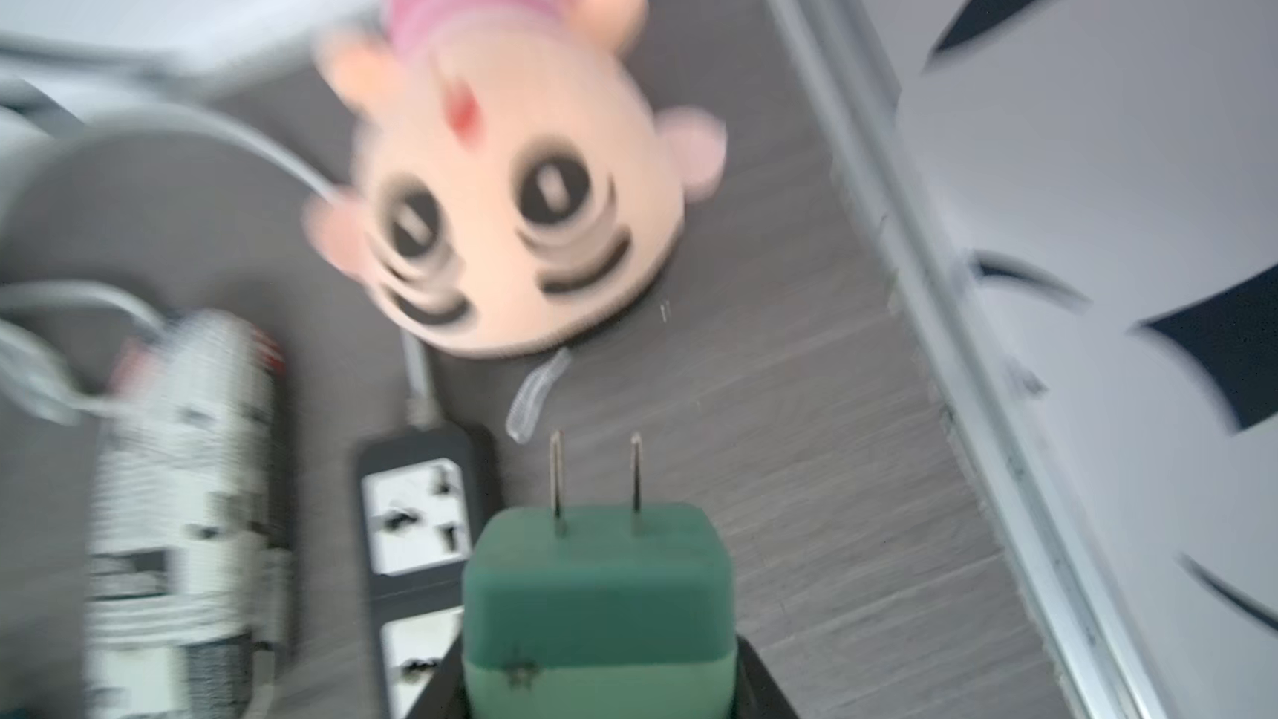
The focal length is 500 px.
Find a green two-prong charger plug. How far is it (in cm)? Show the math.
Pixel: (600, 616)
Edge pixels: (463, 625), (734, 625)
Apparent span = 734 − 463 = 271 px
Physical span ≈ 3.9 cm
Distance = focal length × physical span ÷ apparent span = 500 × 3.9 ÷ 271 = 7.2 cm
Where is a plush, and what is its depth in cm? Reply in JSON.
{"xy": [506, 226], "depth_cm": 14.8}
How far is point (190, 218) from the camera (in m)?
0.25
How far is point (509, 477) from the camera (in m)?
0.21
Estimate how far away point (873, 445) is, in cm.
20.9
